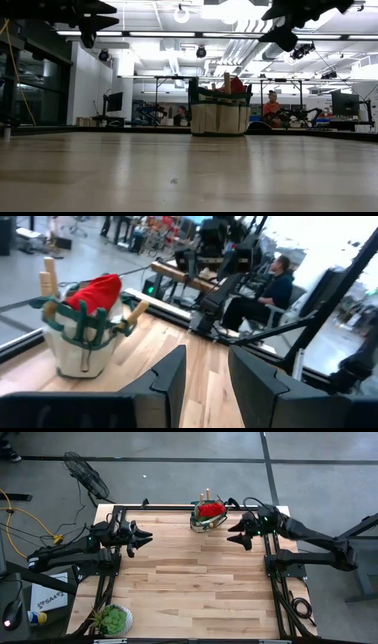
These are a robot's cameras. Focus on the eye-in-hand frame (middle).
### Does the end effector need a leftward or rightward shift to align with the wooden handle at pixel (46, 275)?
Left

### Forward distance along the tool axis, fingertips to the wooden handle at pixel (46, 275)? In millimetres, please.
271 millimetres

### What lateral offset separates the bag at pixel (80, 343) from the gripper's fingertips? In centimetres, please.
20.7 centimetres left

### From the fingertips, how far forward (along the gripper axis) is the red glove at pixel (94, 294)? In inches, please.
11.3 inches

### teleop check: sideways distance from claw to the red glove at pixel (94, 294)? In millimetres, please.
207 millimetres left

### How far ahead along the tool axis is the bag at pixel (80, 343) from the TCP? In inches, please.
8.2 inches

